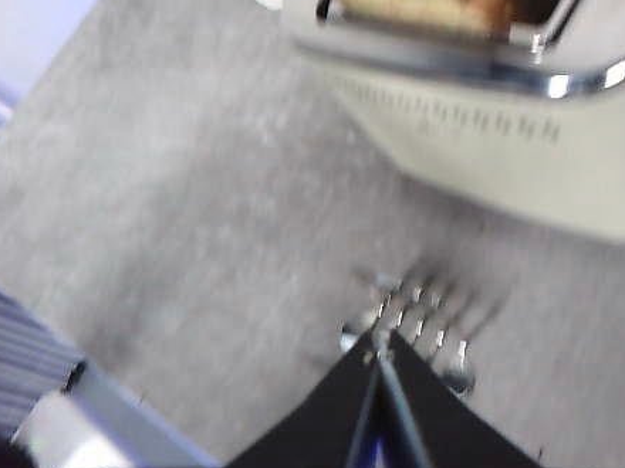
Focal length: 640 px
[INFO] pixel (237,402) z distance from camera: 52 centimeters
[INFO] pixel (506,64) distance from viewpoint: 29 centimeters
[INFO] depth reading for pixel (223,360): 55 centimeters
